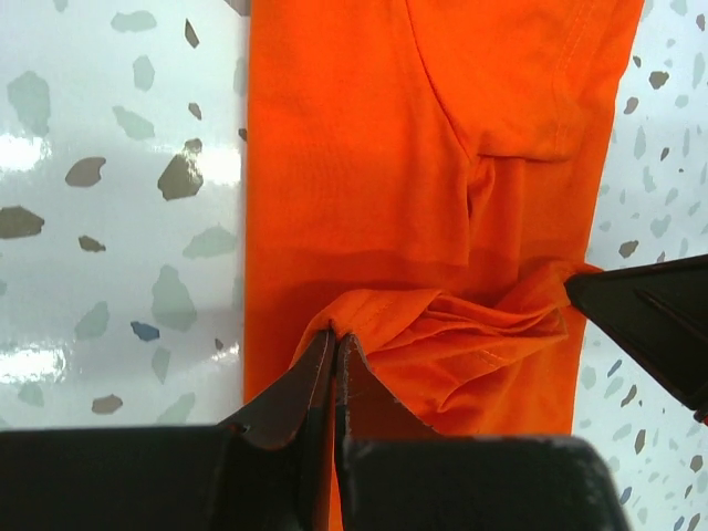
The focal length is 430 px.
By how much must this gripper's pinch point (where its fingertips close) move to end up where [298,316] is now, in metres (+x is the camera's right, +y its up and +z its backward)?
(-0.018, 0.004, -0.034)

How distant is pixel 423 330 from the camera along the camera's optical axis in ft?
0.607

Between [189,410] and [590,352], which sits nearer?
[189,410]

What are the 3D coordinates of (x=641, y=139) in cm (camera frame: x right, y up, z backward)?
(17.7, 8.2, -27.0)

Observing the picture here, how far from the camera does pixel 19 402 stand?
6.01 inches

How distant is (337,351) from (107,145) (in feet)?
0.361

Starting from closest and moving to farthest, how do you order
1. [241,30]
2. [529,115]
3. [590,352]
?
[241,30]
[529,115]
[590,352]

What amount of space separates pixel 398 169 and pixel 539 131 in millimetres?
81

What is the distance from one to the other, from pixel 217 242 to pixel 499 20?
0.541ft

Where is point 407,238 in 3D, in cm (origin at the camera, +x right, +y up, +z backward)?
(2.1, 1.4, -19.6)

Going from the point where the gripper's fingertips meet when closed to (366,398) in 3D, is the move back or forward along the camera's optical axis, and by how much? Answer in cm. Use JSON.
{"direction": "back", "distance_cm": 6.1}

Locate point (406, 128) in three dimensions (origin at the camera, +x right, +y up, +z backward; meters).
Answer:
(0.020, 0.061, -0.188)

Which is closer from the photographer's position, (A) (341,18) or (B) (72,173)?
(B) (72,173)

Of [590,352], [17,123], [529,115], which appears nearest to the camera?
[17,123]

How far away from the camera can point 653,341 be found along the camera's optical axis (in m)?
0.183

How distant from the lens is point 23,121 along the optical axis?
0.140 meters

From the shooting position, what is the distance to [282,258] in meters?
0.177

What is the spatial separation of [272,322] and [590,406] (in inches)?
9.39

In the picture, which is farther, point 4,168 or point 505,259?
point 505,259

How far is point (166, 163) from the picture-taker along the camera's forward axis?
159 millimetres

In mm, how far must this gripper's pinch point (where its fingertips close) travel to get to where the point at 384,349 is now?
37

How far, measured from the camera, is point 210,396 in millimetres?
182

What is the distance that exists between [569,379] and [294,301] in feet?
0.556

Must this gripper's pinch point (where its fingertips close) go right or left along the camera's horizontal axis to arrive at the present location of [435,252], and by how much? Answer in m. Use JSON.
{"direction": "right", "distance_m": 0.043}

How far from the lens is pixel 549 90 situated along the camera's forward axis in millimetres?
218

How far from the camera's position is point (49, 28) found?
0.139 m

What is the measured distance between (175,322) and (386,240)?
0.094 metres
